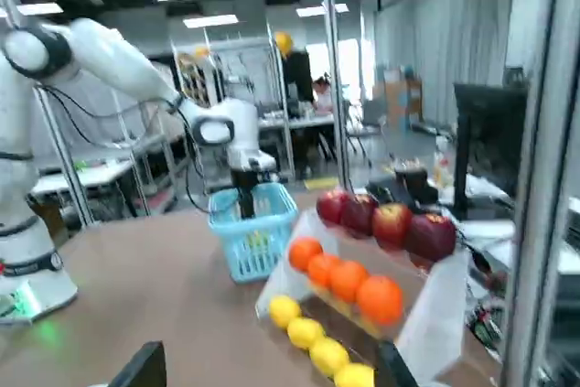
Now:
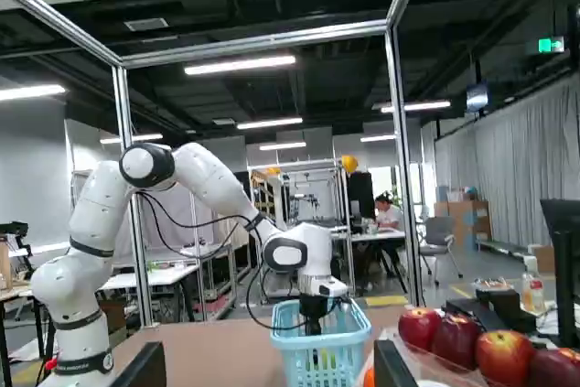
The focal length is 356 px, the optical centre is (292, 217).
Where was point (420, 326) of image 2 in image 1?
[332, 205]
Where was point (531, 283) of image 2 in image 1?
[439, 161]
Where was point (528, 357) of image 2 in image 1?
[406, 222]
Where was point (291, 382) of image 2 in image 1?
[231, 260]
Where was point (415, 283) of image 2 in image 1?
[343, 165]
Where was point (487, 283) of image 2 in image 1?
[403, 163]
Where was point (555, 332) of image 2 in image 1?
[451, 201]
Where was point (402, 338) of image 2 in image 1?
[319, 216]
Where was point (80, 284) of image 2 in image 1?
[6, 190]
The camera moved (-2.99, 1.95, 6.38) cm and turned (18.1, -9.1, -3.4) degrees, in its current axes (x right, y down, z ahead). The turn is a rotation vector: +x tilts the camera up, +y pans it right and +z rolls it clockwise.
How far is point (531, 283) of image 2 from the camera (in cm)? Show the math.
Same point in image 1: (439, 161)
Lens distortion: small
Without the rotation = (439, 161) rotated by (-18.1, 9.1, 3.4) degrees = (512, 286)
Disparity in x = 512 - 531 = -19 px
Pixels from centre = 512 - 292 = 220 px
Depth = (focal length * move right - pixels from centre * move ahead) / disparity = (356 * (-2.99) - 220 * 6.38) / (-19) = (-1064.44 - 1403.6) / (-19) = -2468.04 / (-19) = 129.9 cm
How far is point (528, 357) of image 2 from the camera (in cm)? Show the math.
Same point in image 1: (406, 222)
Lens distortion: small
Without the rotation = (406, 222) rotated by (-18.1, 9.1, 3.4) degrees = (478, 353)
Disparity in x = 478 - 528 = -50 px
Pixels from centre = 478 - 292 = 186 px
Depth = (focal length * move right - pixels from centre * move ahead) / disparity = (356 * (-2.99) - 186 * 6.38) / (-50) = (-1064.44 - 1186.68) / (-50) = -2251.12 / (-50) = 45.0 cm
